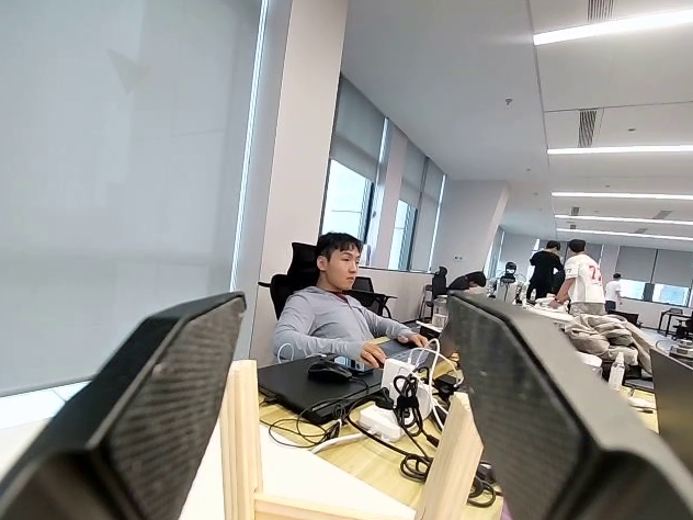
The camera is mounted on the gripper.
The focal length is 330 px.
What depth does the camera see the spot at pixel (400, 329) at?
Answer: 137.8 cm
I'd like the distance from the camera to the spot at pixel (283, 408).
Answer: 65.5 cm
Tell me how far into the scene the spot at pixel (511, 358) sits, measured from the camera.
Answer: 6.6 cm
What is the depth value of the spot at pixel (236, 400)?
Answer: 24.5 cm
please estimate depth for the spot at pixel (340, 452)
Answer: 54.7 cm
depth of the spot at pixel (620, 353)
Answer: 118.3 cm
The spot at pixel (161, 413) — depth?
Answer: 6.1 cm
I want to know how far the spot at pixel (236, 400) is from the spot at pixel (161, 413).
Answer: 20.5 cm
